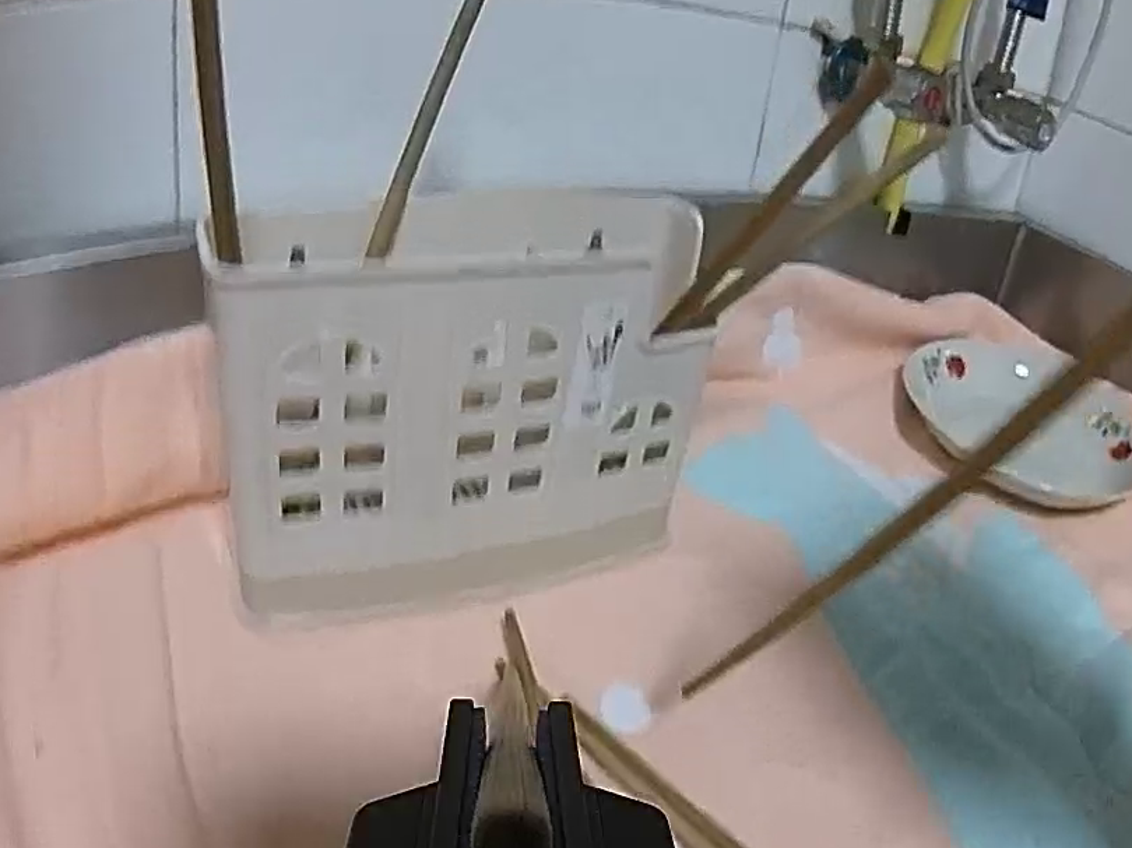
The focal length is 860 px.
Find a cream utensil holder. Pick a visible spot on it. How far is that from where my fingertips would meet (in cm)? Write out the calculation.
Where the fingertips would meet: at (508, 735), depth ≈ 13.1 cm
Cream utensil holder: at (453, 404), depth ≈ 28.8 cm
Ahead = object depth - fingertip depth = 28.8 - 13.1 = 15.7 cm
Right of the fingertips ≈ -1.9 cm
Down from the fingertips ≈ -7.1 cm
Distance = √(ahead² + right² + down²) = √(15.7² + (-1.9)² + (-7.1)²) = 17.3 cm
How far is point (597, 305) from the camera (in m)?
0.286
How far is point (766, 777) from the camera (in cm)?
28.6
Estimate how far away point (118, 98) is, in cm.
30.4
